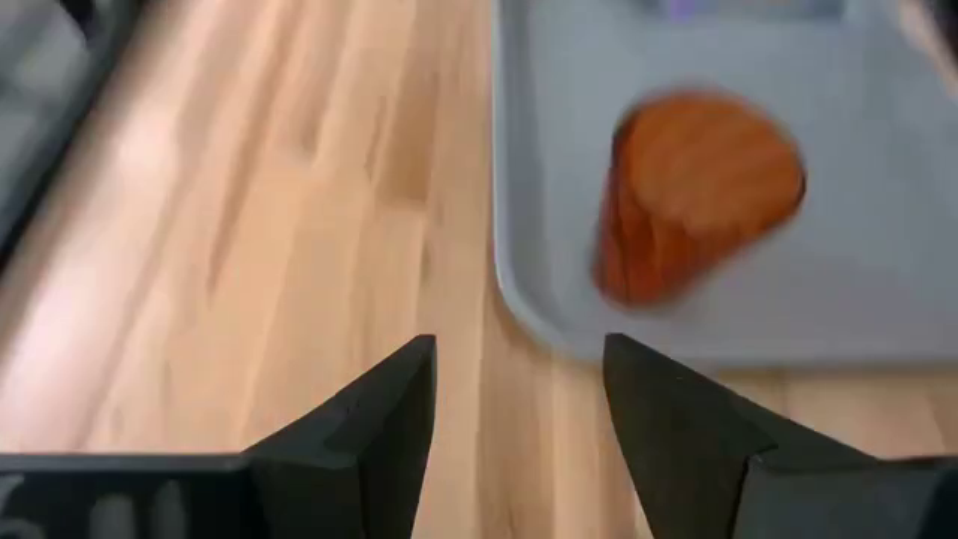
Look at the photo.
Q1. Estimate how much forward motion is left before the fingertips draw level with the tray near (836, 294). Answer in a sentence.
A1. It's 20.1cm.

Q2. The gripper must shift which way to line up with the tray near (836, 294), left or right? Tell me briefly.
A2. Right, judging by the image.

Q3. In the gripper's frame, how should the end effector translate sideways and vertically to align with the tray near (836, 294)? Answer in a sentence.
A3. Go 22.5cm to the right and 6.7cm down.

